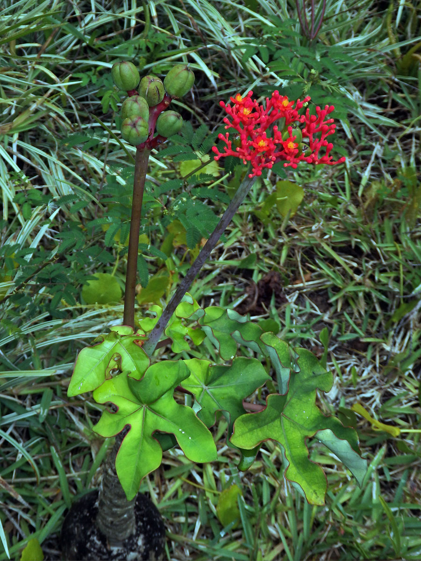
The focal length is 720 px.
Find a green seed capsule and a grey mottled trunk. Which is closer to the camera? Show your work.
Green seed capsule: pixel (178, 81), depth ≈ 54.5 cm
Grey mottled trunk: pixel (114, 502), depth ≈ 68.3 cm
Compare the depths: 54.5 < 68.3
Closer to the camera: green seed capsule
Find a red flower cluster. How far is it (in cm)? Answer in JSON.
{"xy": [279, 133], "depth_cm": 50.9}
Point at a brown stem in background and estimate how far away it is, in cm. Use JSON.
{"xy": [134, 233], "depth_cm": 57.2}
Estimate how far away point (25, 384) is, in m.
0.874
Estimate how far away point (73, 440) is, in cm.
88.4
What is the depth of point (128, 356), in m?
0.563
